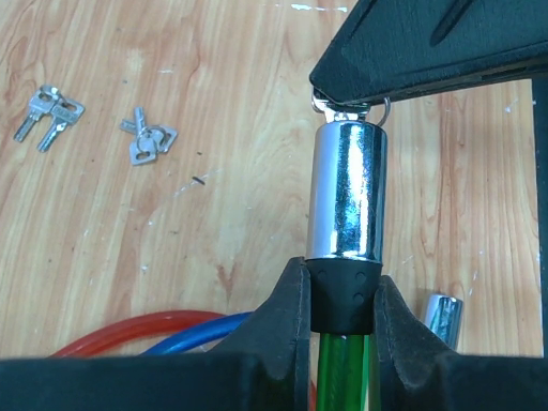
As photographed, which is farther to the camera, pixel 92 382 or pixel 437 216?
pixel 437 216

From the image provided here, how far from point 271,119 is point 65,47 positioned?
16.2cm

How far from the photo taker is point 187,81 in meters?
0.349

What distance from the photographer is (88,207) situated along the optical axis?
325mm

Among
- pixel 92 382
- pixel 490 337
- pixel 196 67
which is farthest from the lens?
pixel 196 67

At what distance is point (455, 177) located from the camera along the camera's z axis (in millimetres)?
304

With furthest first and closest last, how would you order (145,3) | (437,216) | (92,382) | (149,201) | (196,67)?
(145,3), (196,67), (149,201), (437,216), (92,382)

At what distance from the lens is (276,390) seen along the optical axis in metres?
0.046

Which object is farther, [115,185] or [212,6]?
[212,6]

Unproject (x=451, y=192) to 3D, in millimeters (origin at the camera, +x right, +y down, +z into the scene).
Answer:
(121, -9, 301)

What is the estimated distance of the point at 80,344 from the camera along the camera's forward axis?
0.944 feet

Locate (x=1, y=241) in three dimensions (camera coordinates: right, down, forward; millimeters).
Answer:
(-170, 23, 323)

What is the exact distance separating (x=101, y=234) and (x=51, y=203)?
41mm

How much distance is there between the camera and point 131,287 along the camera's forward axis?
30.4 centimetres

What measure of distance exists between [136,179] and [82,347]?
11.0cm

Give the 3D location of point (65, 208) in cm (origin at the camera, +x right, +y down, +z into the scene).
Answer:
(-13.3, 0.2, 32.6)

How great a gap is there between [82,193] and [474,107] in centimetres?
27.7

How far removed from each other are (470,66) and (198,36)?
0.280 metres

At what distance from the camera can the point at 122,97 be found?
1.148 feet

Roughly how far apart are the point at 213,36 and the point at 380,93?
0.861 feet

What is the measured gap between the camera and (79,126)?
0.346 metres

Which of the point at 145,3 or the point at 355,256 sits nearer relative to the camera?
the point at 355,256

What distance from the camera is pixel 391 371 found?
0.066 metres
